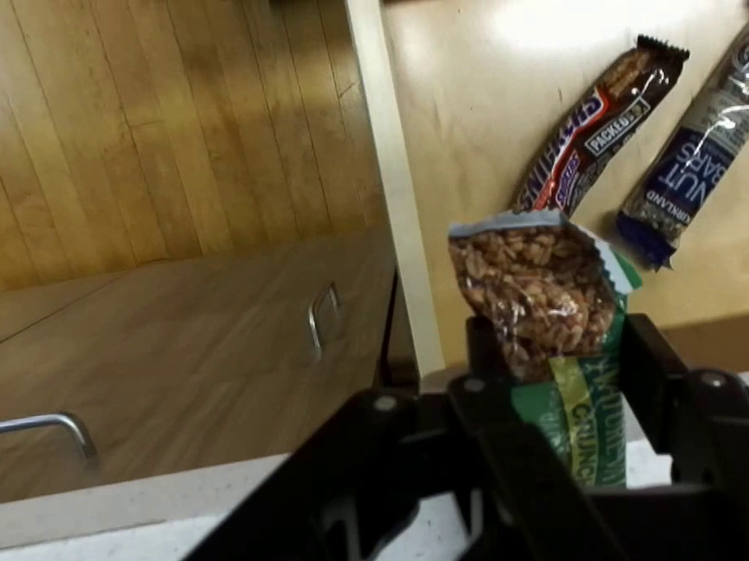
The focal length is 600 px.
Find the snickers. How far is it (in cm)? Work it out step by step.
Pixel: (596, 127)
Opposite edges: (570, 108), (621, 148)
Size in pixels = √((621 - 570)² + (148 - 108)²) = 65 px
True size ≈ 3.6 cm
Depth = focal length · true size / size in pixels = 600 · 3.6 / 65 = 33.2 cm
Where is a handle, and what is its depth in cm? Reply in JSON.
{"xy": [312, 320], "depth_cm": 47.8}
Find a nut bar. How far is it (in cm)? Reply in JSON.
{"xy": [720, 133], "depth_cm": 33.3}
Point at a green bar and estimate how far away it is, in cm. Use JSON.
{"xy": [551, 321], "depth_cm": 16.0}
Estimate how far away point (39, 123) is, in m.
0.98
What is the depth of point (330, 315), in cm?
54.9
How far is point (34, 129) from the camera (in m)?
0.98
